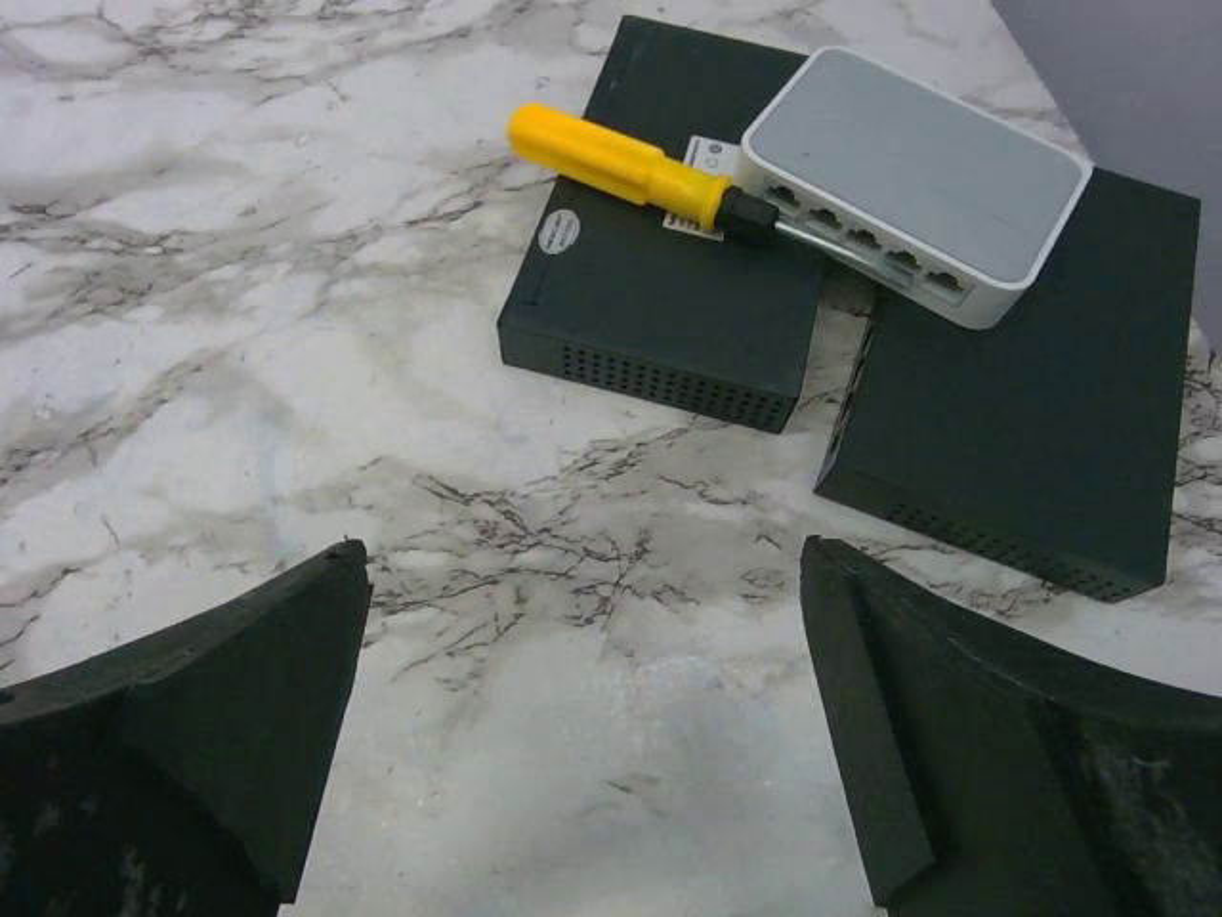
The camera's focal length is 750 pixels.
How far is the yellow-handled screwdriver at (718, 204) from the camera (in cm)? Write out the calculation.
Real size ≈ 13.1 cm
Endpoints: (510, 121), (865, 263)
Apparent size = √((865 − 510)² + (263 − 121)²) = 382 px
Depth = focal length × real size / apparent size = 750 × 13.1 / 382 = 25.7 cm
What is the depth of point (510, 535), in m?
0.238
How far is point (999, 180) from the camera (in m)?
0.245
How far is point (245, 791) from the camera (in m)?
0.100
